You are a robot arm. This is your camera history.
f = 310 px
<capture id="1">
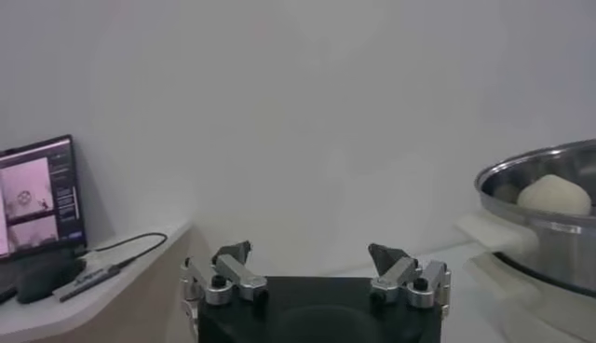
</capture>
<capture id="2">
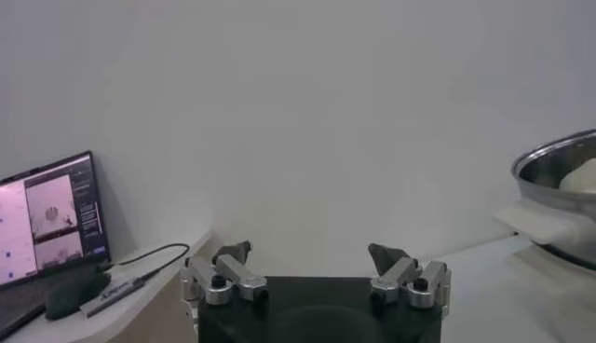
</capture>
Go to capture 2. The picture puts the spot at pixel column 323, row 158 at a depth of 630 millimeters.
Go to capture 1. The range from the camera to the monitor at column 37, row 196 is 675 millimeters.
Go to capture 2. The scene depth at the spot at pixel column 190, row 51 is 638 millimeters.
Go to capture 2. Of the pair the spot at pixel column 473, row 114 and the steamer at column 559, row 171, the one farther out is the spot at pixel column 473, row 114.
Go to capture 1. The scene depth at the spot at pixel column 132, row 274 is 463 millimeters.
